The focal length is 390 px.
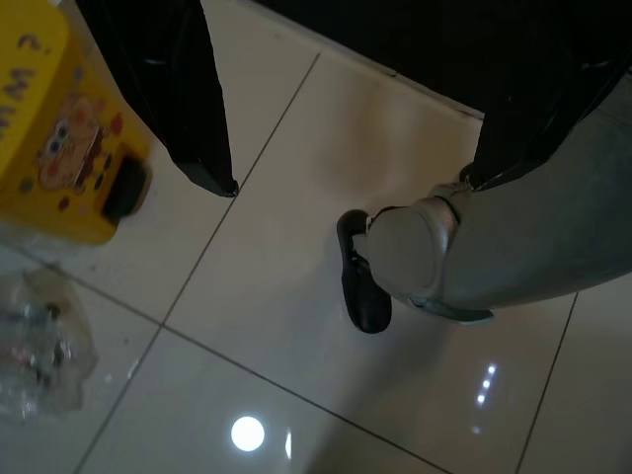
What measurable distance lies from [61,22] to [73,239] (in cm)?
27.6

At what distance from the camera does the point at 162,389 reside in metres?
0.549

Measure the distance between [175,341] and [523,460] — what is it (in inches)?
21.41

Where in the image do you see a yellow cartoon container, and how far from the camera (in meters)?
(60, 138), 0.398 meters

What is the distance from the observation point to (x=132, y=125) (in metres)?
0.546

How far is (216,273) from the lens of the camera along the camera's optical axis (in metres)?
0.591

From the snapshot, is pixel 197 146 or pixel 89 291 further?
pixel 89 291

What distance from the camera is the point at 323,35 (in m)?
0.682

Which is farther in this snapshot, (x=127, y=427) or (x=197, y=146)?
(x=127, y=427)

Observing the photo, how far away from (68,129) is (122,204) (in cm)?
17.1

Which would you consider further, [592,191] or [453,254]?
[453,254]

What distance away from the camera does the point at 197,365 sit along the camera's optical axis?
22.12 inches

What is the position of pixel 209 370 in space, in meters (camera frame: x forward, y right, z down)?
(0.562, -0.153, 0.183)

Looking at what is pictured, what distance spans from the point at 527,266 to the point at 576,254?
0.022 meters

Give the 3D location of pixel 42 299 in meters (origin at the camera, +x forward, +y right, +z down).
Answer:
(0.537, -0.379, 0.077)

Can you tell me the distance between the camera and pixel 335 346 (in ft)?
1.920

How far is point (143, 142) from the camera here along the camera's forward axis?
599 millimetres

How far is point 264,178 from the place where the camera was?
2.048ft
